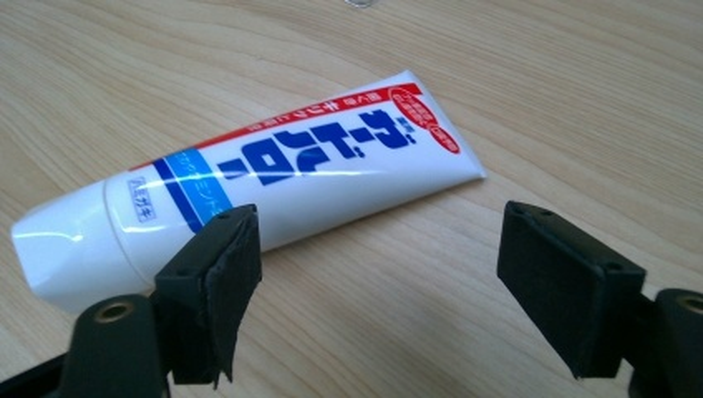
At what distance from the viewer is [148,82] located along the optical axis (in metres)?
0.18

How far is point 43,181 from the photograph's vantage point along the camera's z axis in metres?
0.15

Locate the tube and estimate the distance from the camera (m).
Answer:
[251, 189], 0.123 m

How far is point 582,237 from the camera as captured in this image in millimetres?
75

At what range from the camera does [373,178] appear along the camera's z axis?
0.435 ft

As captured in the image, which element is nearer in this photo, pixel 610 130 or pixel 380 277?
pixel 380 277

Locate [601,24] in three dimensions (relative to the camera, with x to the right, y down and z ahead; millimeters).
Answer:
(133, -93, 190)

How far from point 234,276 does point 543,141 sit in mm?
144

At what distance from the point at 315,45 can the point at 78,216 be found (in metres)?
0.13

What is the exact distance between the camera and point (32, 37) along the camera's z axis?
195 millimetres

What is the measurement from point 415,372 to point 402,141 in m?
0.08

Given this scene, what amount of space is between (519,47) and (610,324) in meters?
0.16

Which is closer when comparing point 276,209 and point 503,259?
point 503,259

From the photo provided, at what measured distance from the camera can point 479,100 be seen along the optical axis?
0.17 metres

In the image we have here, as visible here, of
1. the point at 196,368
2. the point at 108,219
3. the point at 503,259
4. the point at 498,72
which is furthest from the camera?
the point at 498,72

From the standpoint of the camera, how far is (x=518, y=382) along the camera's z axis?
121mm

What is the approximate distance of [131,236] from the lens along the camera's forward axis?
0.383 feet

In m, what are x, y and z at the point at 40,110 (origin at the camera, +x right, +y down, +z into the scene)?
(-0.150, -0.043, 0.173)
